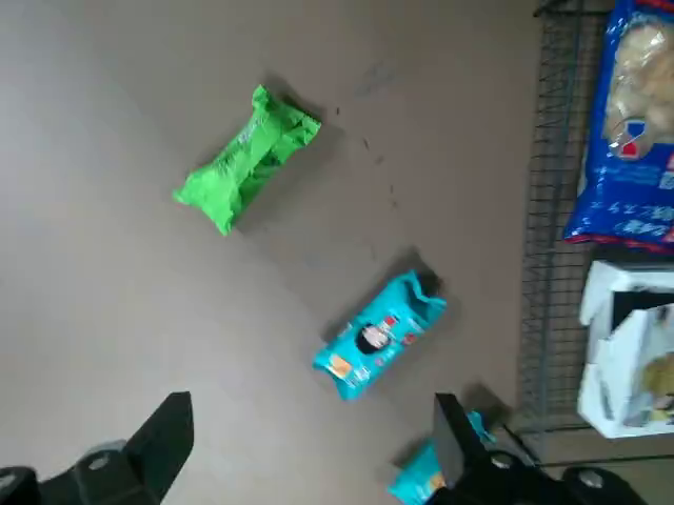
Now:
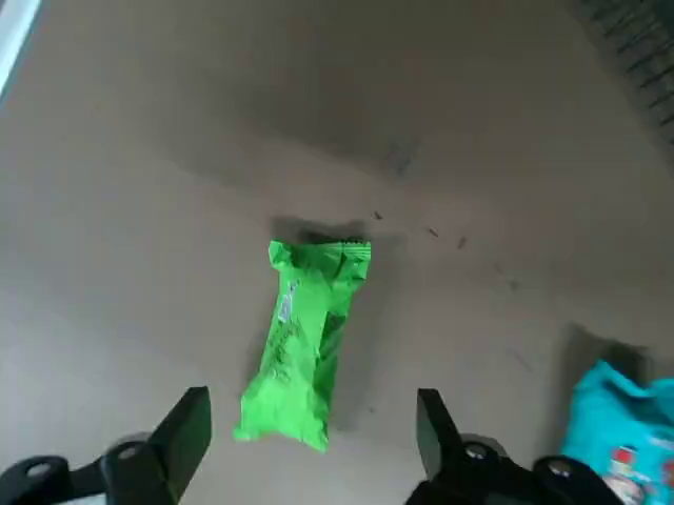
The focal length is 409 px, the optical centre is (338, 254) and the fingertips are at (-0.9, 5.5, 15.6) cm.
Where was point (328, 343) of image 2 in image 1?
[263, 170]
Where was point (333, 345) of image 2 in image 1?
[265, 174]
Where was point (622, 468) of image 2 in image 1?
[386, 327]
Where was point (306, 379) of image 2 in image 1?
[237, 181]
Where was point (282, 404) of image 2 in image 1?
[213, 190]
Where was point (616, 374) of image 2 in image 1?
[416, 282]
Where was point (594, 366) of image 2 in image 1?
[407, 272]
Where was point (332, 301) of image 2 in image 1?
[277, 145]
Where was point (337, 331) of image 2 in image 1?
[272, 168]
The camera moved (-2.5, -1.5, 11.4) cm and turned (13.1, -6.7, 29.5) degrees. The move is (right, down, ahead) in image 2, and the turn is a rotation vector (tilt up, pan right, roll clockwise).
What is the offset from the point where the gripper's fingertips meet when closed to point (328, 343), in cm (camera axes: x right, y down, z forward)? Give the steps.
Same point in image 1: (263, 170)
Lens distortion: small
Without the rotation = (263, 170) rotated by (-13.1, 6.7, -29.5) degrees = (303, 296)
Shift in y = 296 - 343 = -47 px
Pixels from centre = 296 - 254 = 42 px
Depth = (focal length * move down - pixels from centre * move ahead) / shift = (409 * (-1.5) - 42 * 11.4) / (-47) = (-613.5 - 478.8) / (-47) = -1092.3 / (-47) = 23.2 cm
Right of the camera = (x - centre x) * depth / focal length = (328 - 338) * 23.2 / 409 = -0.6 cm
Down from the camera = (y - centre y) * depth / focal length = (343 - 254) * 23.2 / 409 = 5.0 cm
From the fingertips = (right, down, depth) - fingertips = (-0.6, 5.0, 23.2) - (-0.9, 5.5, 15.6) = (0.3, -0.5, 7.6) cm
Between the fingers? no
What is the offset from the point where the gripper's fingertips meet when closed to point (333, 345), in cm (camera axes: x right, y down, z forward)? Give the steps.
Same point in image 1: (265, 174)
Lens distortion: small
Without the rotation = (265, 174) rotated by (-13.1, 6.7, -29.5) degrees = (306, 298)
Shift in y = 298 - 345 = -47 px
Pixels from centre = 298 - 254 = 44 px
Depth = (focal length * move down - pixels from centre * move ahead) / shift = (409 * (-1.5) - 44 * 11.4) / (-47) = (-613.5 - 501.6) / (-47) = -1115.1 / (-47) = 23.7 cm
Right of the camera = (x - centre x) * depth / focal length = (333 - 338) * 23.7 / 409 = -0.3 cm
Down from the camera = (y - centre y) * depth / focal length = (345 - 254) * 23.7 / 409 = 5.3 cm
From the fingertips = (right, down, depth) - fingertips = (-0.3, 5.3, 23.7) - (-0.9, 5.5, 15.6) = (0.6, -0.2, 8.1) cm
Between the fingers? no
